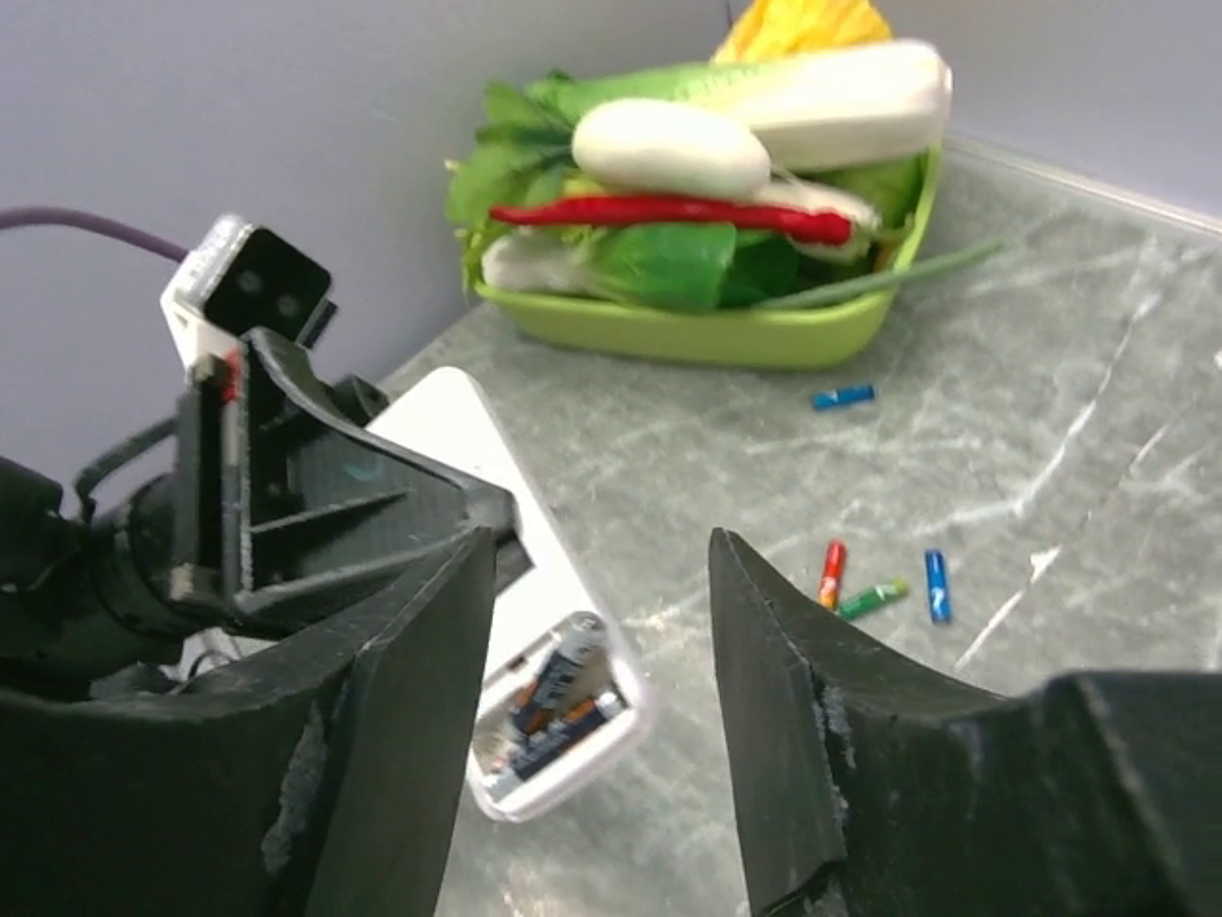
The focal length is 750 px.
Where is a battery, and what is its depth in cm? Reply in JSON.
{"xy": [541, 698], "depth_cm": 19.2}
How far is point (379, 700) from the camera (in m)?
0.08
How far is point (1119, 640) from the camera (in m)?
0.40
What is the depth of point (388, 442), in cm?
22.9
